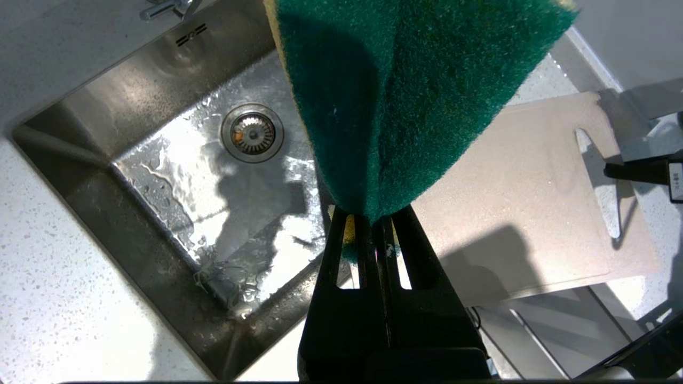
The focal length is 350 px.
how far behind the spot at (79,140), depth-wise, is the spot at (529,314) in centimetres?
34.7 cm.
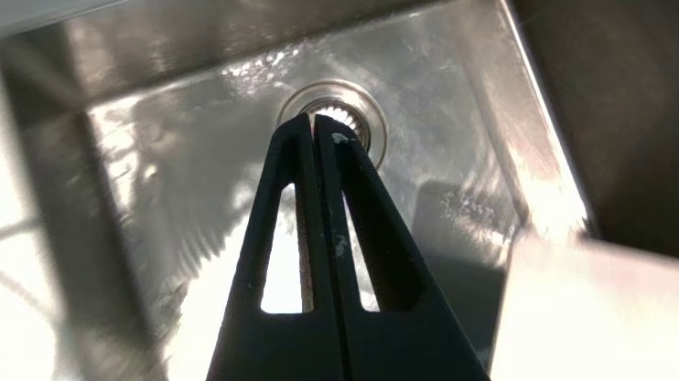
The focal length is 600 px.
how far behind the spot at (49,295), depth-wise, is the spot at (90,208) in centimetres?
15.0 cm.
